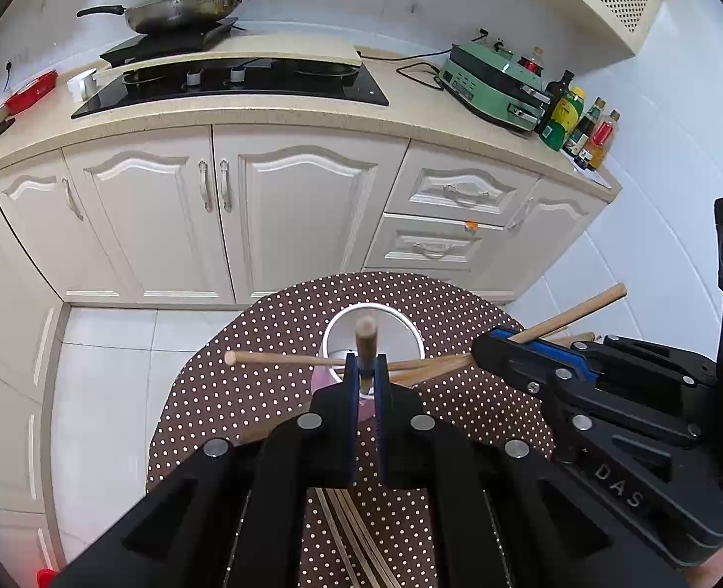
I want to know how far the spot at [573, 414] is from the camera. 7.3cm
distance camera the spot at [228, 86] 46.4cm
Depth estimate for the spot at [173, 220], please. 62.6cm
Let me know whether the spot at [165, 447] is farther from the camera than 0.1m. yes
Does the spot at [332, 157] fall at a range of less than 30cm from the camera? no
